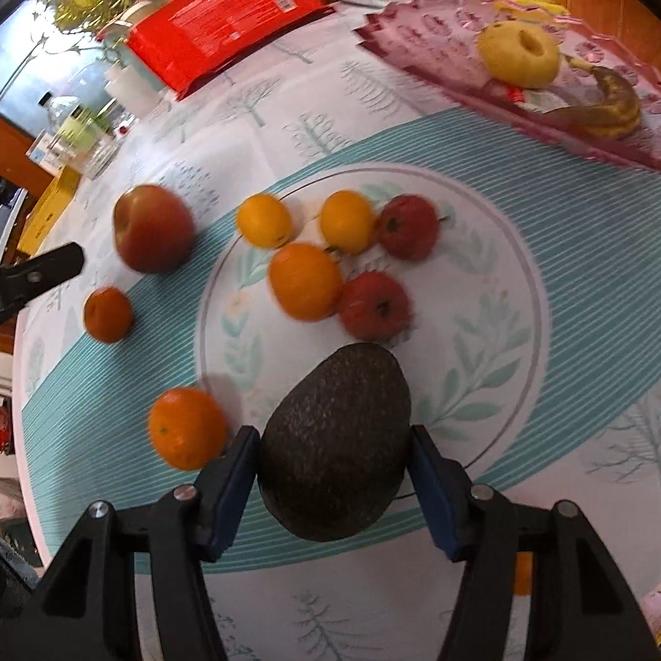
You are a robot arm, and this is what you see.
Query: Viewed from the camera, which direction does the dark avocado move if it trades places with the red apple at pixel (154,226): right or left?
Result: left
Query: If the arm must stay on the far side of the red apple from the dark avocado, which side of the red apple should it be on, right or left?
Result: left
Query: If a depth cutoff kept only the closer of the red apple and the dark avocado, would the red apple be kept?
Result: no
